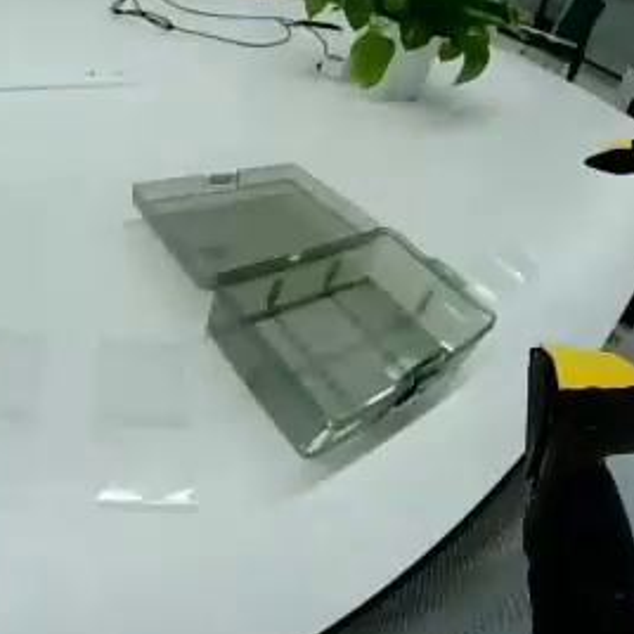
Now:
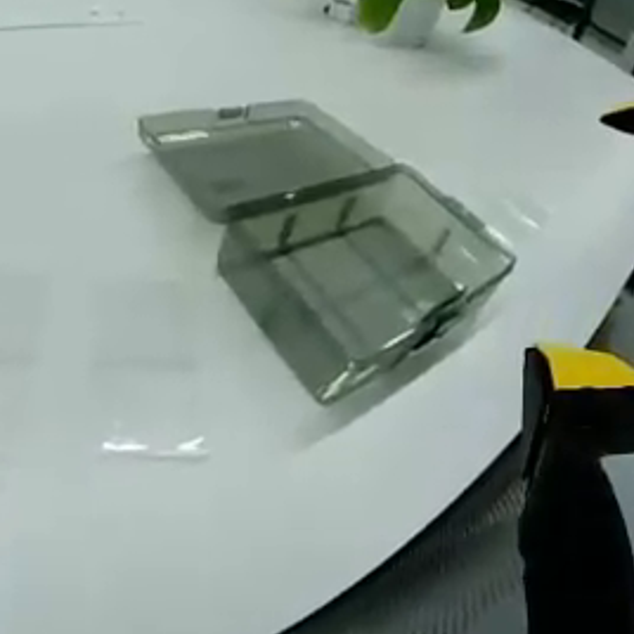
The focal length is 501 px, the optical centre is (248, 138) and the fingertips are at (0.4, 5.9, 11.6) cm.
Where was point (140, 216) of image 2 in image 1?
[133, 281]
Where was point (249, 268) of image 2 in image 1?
[236, 331]
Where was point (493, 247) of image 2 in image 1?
[474, 305]
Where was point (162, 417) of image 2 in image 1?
[154, 469]
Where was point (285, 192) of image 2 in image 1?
[272, 258]
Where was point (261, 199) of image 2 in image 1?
[249, 265]
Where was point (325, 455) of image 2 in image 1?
[308, 505]
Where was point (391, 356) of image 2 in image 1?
[373, 412]
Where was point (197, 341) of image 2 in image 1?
[187, 399]
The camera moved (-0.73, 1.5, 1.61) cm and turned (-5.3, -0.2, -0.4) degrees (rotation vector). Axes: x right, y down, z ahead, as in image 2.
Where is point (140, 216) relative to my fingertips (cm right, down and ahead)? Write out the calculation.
In image 1: (133, 281)
Lens distortion: too large to triangulate
Depth by eye ≈ 31.5 cm
Right of the camera ≈ -7.0 cm
Down from the camera ≈ 5.0 cm
From the fingertips = (right, down, depth) − fingertips = (-7.0, 5.0, 31.5) − (0.4, 5.9, 11.6) = (-7.4, -0.9, 19.9) cm
Would closing now pinch that exact spot? no
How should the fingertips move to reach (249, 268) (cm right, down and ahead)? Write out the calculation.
In image 1: (236, 331)
Lens distortion: too large to triangulate
Depth by eye ≈ 25.7 cm
Right of the camera = (x − centre x) × depth ÷ focal length = (249 − 248) × 25.7 ÷ 501 = 0.1 cm
Down from the camera = (y − centre y) × depth ÷ focal length = (268 − 138) × 25.7 ÷ 501 = 6.7 cm
From the fingertips = (right, down, depth) − fingertips = (0.1, 6.7, 25.7) − (0.4, 5.9, 11.6) = (-0.3, 0.8, 14.1) cm
Would closing now pinch that exact spot? no
